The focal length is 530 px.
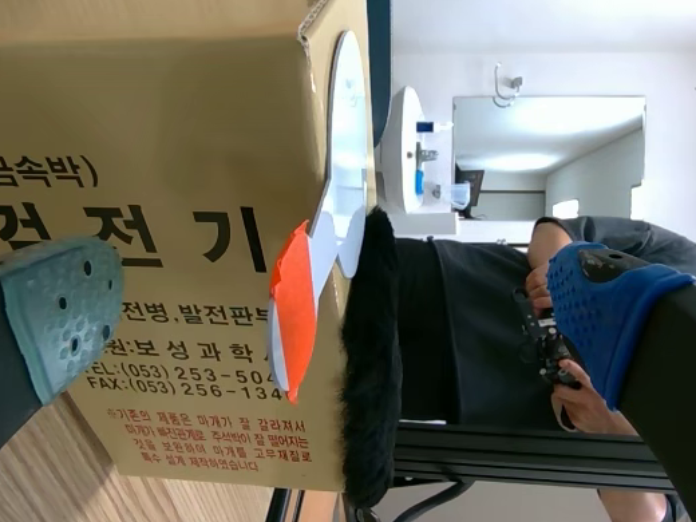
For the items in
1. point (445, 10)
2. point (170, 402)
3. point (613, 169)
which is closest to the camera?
point (170, 402)

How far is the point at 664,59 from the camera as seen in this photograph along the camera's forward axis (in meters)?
2.325

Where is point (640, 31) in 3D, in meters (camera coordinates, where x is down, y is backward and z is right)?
(-1.006, -2.164, 1.279)

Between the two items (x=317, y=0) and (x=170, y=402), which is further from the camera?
(x=170, y=402)

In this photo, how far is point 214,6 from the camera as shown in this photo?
0.117 meters

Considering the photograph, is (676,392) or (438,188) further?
(438,188)

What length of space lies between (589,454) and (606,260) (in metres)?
0.818

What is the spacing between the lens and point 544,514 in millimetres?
2371

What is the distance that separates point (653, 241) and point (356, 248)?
1000 millimetres

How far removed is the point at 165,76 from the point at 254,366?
0.090 meters

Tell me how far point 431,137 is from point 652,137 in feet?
3.417

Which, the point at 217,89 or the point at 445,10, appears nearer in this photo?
the point at 217,89

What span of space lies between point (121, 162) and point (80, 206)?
2.0cm

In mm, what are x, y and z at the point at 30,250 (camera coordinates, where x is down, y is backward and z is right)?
(-2, -94, -55)

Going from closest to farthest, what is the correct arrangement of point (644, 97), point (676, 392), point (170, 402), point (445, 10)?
point (676, 392) → point (170, 402) → point (445, 10) → point (644, 97)

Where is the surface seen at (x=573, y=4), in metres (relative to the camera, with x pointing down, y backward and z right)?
(-1.037, -2.016, 0.910)

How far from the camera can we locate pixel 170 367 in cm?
17.1

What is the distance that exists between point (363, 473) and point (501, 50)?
2.657m

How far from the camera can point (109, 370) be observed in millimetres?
177

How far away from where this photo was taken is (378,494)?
0.194 meters

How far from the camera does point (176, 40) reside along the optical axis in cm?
10.4

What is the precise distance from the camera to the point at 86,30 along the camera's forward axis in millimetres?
109

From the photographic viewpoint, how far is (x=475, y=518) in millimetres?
2452
